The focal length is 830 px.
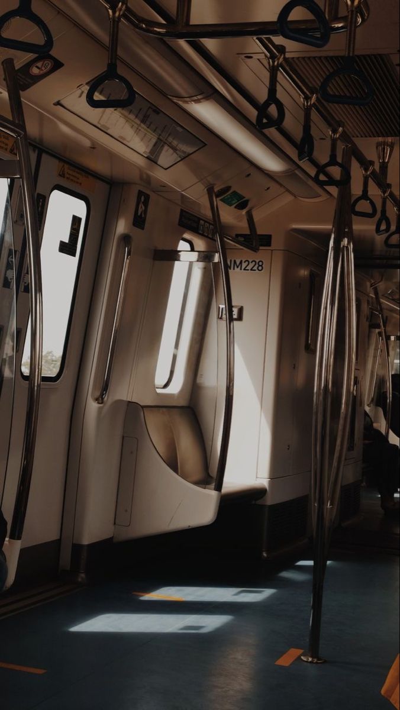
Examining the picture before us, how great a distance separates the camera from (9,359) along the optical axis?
3.05 metres

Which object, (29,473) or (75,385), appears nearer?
(29,473)

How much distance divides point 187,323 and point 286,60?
284 centimetres

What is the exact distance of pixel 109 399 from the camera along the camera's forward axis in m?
6.05

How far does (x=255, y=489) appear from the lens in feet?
22.9

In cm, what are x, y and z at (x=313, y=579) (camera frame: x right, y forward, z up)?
(61, 443, -120)

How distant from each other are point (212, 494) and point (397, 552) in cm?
281

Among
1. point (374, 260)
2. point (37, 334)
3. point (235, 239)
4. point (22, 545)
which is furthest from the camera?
point (374, 260)

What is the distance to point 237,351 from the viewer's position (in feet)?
23.9

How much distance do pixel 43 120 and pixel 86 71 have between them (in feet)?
1.85

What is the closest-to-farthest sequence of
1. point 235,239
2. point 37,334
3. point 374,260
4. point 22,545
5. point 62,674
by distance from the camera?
point 37,334 → point 62,674 → point 22,545 → point 235,239 → point 374,260

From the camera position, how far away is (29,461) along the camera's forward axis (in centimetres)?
311

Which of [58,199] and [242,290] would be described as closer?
[58,199]

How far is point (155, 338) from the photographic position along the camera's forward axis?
6523 millimetres

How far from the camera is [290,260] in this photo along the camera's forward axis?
289 inches

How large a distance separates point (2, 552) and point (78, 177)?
3387mm

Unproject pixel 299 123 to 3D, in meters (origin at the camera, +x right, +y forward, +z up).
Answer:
(0.64, 5.31, 1.49)

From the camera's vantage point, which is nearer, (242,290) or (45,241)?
(45,241)

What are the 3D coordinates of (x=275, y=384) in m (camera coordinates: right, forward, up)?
(0.66, 7.18, -0.26)

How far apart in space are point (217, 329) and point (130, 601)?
1986 millimetres

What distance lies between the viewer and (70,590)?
5613 mm

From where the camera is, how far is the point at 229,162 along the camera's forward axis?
5.79m

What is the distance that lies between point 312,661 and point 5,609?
188 centimetres
